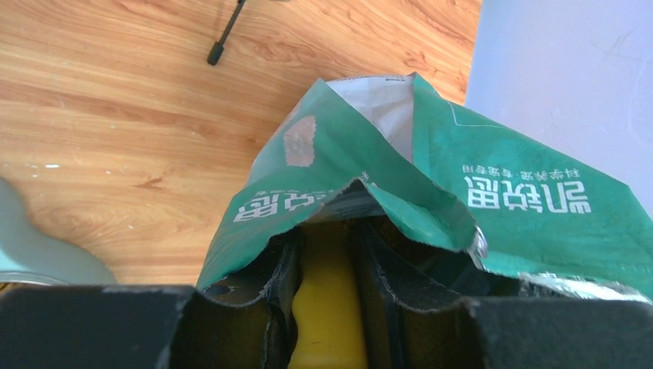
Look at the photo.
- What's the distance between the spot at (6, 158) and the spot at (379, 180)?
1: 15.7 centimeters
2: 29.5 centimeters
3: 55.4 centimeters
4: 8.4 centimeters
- 2
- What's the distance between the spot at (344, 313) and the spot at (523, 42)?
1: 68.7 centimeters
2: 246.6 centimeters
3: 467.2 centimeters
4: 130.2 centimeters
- 1
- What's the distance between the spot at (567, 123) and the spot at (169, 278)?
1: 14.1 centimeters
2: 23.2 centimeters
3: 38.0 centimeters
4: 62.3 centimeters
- 4
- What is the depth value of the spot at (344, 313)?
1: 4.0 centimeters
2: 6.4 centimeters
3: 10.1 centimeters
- 3
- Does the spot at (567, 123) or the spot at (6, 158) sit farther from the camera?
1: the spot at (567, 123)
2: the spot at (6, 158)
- 1
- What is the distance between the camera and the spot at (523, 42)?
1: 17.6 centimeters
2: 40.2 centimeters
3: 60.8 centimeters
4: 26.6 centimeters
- 3
